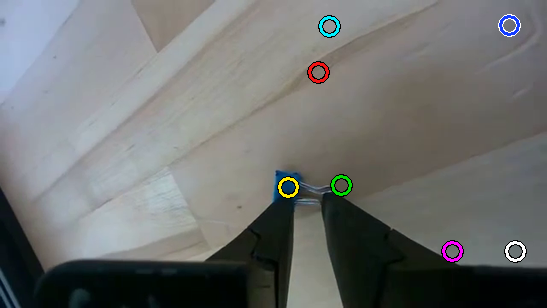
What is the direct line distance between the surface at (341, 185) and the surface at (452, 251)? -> 4.3 centimetres
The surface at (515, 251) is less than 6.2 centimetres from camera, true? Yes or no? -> No
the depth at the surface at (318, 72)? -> 9.9 centimetres
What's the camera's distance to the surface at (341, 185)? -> 10.4 centimetres
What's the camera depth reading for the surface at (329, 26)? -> 9.4 centimetres
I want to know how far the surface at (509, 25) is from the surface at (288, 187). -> 8.4 centimetres
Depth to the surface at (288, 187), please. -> 10.8 centimetres
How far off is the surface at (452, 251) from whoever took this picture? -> 9.4 centimetres
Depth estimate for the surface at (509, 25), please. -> 7.7 centimetres
